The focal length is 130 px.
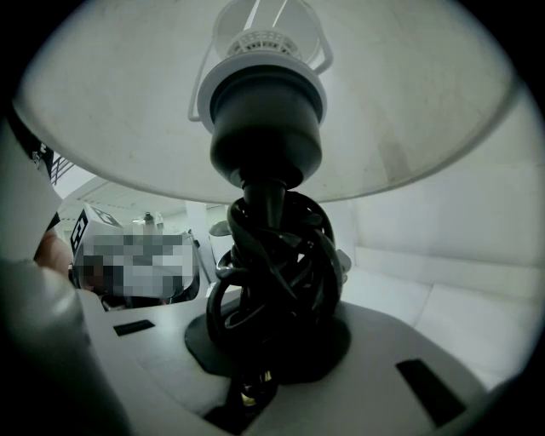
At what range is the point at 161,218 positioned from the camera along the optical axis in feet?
3.168

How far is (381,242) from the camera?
1.162ft

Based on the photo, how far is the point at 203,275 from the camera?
3.581 ft

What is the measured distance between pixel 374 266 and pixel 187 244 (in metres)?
1.178

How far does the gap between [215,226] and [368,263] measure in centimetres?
101.7

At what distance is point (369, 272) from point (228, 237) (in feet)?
2.866

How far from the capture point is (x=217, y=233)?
944 millimetres

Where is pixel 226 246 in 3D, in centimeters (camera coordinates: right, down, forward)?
(-35.3, 21.1, 92.3)

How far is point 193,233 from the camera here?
4.633 feet

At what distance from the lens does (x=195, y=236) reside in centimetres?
141.1

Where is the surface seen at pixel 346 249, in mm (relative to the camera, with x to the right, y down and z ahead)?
(259, 109, 416)

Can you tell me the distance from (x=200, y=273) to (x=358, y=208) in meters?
1.274

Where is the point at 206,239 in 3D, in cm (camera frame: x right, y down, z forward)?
(-81.0, 26.0, 145.5)

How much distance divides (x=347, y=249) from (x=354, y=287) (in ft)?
0.438

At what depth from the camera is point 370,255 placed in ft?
1.250

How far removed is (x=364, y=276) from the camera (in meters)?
0.362

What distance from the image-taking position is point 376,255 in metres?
0.356
